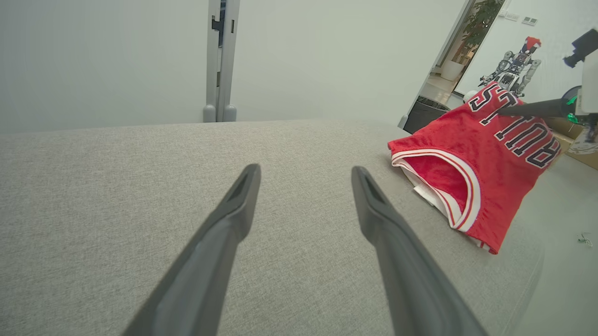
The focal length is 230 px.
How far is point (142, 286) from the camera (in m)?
0.17
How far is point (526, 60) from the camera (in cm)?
241.4
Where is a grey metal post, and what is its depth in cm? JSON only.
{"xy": [228, 62], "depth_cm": 70.8}
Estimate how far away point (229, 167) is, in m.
0.31
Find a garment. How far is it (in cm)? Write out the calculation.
Location: (472, 173)
Edge pixels: (434, 205), (528, 117)
Apparent span = √((528 − 434)² + (205 − 117)²) = 129 px
Actual span ≈ 18.6 cm
Distance from the camera = focal length × actual span ÷ apparent span = 230 × 18.6 ÷ 129 = 33.2 cm
